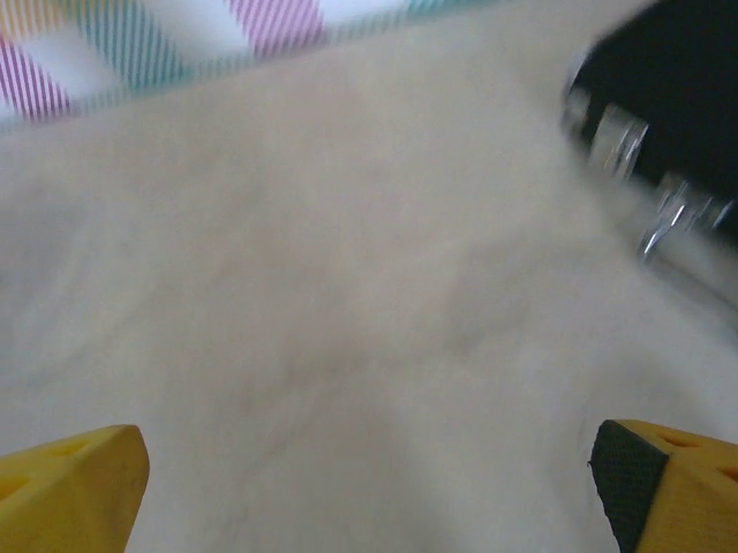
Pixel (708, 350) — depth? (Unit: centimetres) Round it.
Maybe 23 cm.

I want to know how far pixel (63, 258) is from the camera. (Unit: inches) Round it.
17 in.

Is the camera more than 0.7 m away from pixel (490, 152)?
No

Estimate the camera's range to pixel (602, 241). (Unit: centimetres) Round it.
Approximately 27 cm.

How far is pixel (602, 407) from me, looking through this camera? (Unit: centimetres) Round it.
23 cm or so.

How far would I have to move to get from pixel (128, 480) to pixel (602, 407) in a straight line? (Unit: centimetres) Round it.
My estimate is 22 cm.

